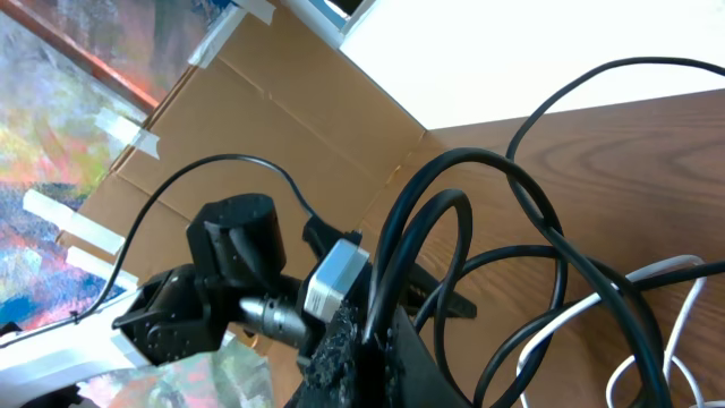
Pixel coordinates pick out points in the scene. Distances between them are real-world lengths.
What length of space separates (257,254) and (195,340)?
0.095 meters

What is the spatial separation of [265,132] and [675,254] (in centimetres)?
87.0

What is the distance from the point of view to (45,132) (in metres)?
0.847

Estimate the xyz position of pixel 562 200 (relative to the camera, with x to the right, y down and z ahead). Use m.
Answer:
(0.287, -0.003, 0.516)

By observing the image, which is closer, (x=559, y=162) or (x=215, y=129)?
(x=559, y=162)

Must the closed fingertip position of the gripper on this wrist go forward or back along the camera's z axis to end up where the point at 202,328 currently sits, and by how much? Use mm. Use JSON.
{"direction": "forward", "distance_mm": 207}

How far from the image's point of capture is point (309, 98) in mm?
1001

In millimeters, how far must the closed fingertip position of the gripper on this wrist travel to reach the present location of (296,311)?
209

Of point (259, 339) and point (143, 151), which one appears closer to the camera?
point (143, 151)

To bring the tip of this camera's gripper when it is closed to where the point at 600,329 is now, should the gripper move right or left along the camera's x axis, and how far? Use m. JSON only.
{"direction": "right", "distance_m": 0.246}

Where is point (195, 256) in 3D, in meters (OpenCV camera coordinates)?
(-0.134, 0.045, 0.299)

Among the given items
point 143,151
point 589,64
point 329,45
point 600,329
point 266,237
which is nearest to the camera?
point 266,237

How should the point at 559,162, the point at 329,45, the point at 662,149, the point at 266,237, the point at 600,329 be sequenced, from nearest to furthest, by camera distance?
the point at 266,237
the point at 600,329
the point at 662,149
the point at 559,162
the point at 329,45

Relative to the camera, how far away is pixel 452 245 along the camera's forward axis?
2.160 feet

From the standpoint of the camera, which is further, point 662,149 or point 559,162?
point 559,162

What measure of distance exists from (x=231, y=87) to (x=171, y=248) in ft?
1.446

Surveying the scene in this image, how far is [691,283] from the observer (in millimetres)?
333

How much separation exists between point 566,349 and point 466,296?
178 millimetres

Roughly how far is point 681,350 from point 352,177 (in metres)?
0.836

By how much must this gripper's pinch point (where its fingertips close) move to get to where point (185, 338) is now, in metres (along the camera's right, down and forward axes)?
(-0.145, 0.079, 0.211)

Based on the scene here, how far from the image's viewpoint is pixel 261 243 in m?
0.291

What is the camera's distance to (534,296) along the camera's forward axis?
457mm

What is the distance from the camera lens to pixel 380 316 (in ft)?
0.272

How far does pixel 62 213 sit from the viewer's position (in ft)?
2.868

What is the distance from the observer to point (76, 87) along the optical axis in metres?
0.856

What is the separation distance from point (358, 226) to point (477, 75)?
0.529m

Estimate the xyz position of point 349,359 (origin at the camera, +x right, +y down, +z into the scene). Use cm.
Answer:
(-0.2, 3.0, 7.0)
